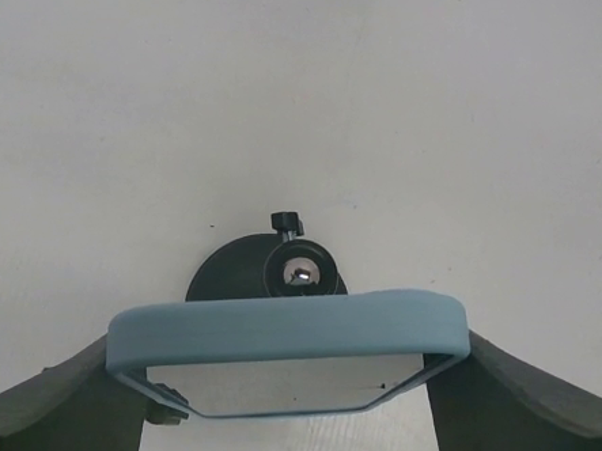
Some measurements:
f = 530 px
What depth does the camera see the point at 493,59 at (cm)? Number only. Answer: 44.4
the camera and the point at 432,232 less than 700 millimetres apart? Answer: yes
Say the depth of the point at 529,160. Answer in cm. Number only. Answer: 42.3
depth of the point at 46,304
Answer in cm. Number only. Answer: 33.7
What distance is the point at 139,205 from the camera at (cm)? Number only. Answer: 36.5
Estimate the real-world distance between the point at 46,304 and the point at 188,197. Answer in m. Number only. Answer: 0.117
